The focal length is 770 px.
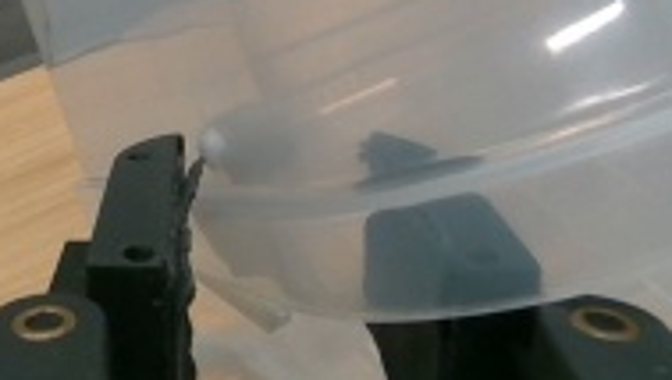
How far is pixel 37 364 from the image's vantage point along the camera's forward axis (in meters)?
0.064

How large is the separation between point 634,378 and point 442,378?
0.069 ft

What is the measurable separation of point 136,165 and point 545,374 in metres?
0.056

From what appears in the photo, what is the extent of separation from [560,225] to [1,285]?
31.0 cm

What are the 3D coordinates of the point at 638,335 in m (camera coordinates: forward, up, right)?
(0.078, -0.013, 0.027)

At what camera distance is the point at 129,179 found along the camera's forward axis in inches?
3.77

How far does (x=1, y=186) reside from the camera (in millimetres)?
386

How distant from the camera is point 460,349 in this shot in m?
0.085

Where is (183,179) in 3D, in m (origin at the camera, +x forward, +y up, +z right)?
(0.108, 0.002, -0.022)

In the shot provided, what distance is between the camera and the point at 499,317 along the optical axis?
0.278 ft

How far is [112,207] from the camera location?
0.088 m

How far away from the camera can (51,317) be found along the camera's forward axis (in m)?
0.072

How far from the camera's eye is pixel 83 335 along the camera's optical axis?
69 millimetres

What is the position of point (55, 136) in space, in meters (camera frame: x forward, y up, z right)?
(0.417, 0.030, -0.159)

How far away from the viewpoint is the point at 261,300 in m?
0.103
